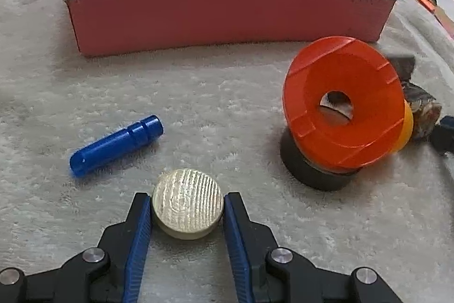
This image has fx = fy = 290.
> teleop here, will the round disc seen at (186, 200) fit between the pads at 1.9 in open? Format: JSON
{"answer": true}
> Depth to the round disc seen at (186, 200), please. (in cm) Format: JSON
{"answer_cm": 11.8}
